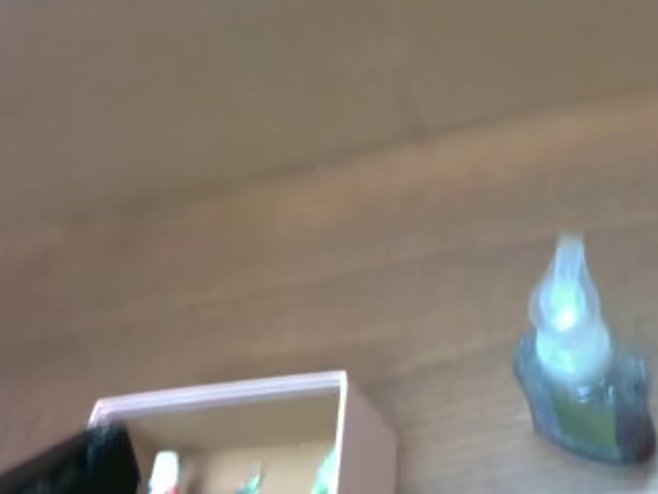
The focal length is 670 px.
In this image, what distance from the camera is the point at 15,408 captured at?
677 mm

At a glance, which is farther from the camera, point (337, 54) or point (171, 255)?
point (171, 255)

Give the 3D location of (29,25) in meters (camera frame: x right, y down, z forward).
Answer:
(-0.256, -0.194, 0.619)

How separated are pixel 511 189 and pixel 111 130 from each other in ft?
1.328

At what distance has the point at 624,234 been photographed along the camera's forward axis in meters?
0.519

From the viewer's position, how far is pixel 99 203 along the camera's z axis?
31.58 inches

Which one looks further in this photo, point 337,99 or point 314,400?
point 337,99

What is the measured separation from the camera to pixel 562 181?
0.577m

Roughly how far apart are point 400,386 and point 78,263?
422 millimetres

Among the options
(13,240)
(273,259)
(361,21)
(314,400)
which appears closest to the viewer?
(314,400)

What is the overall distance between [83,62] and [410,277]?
360mm

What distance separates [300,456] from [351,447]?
4.79 inches

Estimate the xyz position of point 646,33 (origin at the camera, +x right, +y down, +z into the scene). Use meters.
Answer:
(0.285, -0.192, 0.554)

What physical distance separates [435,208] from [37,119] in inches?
15.93

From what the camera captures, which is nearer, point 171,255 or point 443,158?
point 443,158

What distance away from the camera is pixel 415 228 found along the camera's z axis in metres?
0.613

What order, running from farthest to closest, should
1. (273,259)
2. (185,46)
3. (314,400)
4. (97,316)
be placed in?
(97,316), (273,259), (185,46), (314,400)

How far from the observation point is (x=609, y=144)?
58.0cm

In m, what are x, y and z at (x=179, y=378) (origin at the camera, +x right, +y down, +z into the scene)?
(-0.127, 0.115, 0.619)

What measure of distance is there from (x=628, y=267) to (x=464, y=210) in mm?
161

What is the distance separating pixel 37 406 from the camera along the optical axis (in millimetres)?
667

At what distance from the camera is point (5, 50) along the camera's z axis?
64.2 centimetres

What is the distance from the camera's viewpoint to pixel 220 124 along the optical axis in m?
0.691
